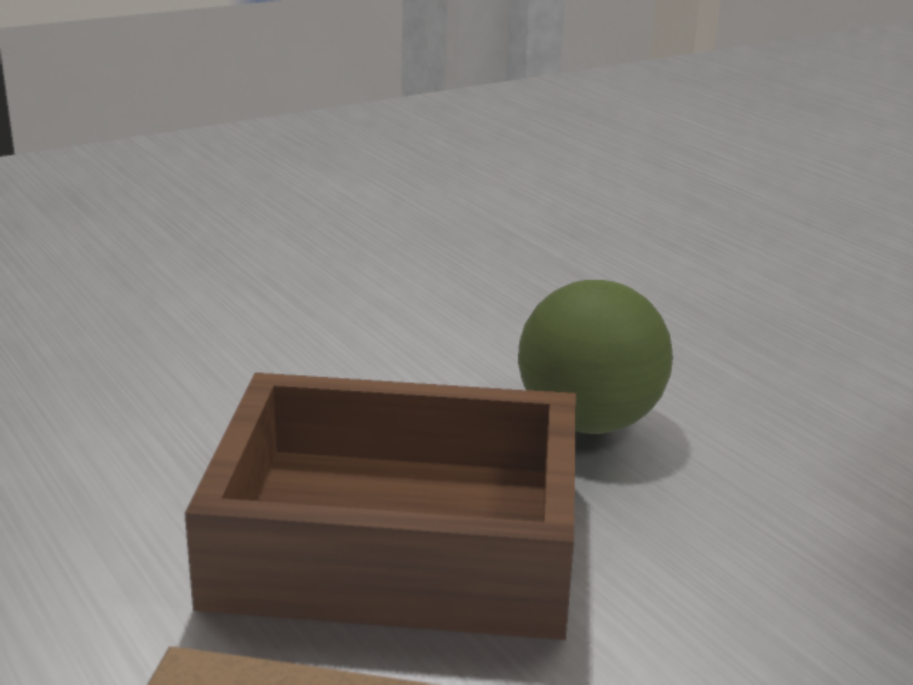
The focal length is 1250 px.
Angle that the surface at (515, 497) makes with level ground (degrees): 0
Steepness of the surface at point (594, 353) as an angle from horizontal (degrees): 62
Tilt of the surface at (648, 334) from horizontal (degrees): 52
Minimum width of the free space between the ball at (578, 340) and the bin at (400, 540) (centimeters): 1
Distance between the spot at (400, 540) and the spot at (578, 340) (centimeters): 8
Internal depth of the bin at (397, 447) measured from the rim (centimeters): 2
